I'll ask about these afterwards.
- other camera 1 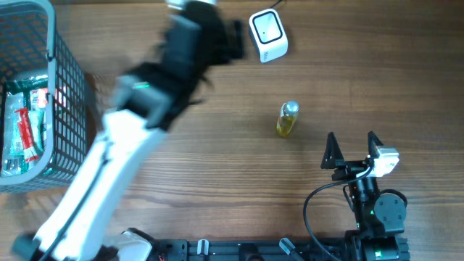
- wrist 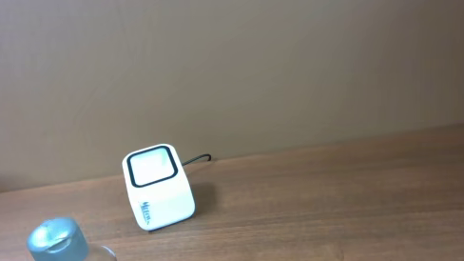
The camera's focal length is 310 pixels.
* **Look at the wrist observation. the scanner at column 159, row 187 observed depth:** 45.2 cm.
